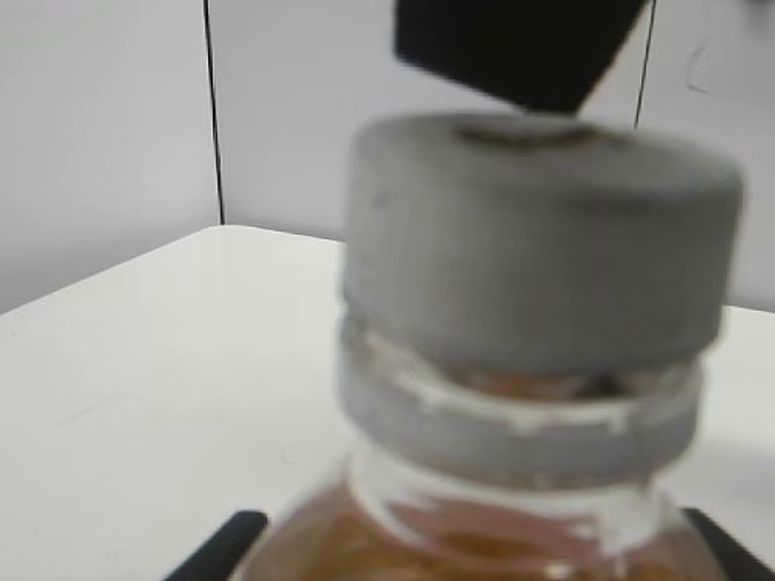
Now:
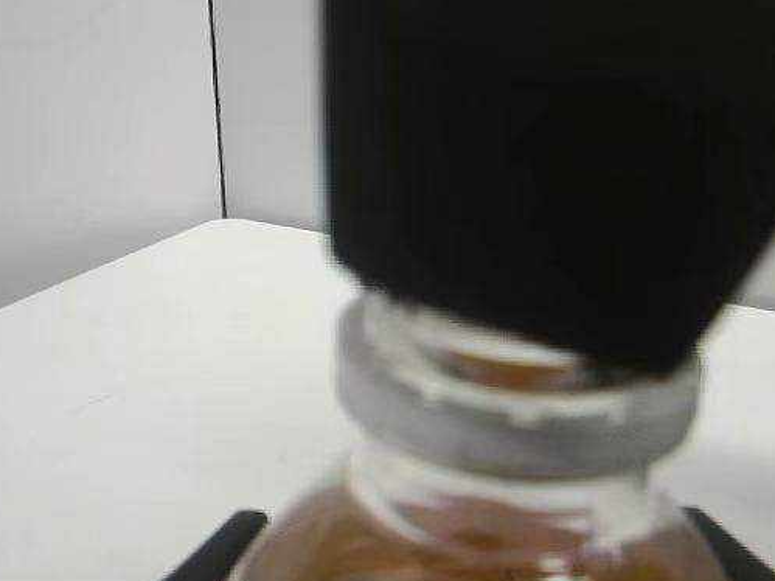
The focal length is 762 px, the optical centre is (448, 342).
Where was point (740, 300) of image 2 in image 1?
[736, 301]
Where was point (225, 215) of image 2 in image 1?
[223, 219]
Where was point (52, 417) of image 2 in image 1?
[56, 420]
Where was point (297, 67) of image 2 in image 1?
[296, 73]
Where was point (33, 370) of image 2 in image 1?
[36, 374]
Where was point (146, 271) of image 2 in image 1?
[147, 275]
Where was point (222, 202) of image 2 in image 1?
[220, 206]
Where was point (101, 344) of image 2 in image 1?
[104, 348]
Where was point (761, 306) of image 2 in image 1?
[755, 307]
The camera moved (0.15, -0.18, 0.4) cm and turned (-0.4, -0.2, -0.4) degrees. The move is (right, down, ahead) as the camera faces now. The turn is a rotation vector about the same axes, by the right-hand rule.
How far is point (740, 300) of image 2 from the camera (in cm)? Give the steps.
In image 1: (736, 301)
Lens distortion: small
With the camera's turn undone = (736, 301) rotated by (0.4, 0.2, 0.4) degrees = (739, 298)
Shift in y = 298 − 300 = -2 px, too small to triangulate
Depth ≈ 55.9 cm
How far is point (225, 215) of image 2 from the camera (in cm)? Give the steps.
In image 1: (223, 219)
Lens distortion: small
With the camera's turn undone = (223, 219) rotated by (0.4, 0.2, 0.4) degrees = (227, 212)
Shift in y = 212 − 215 = -3 px, too small to triangulate
Depth ≈ 70.4 cm
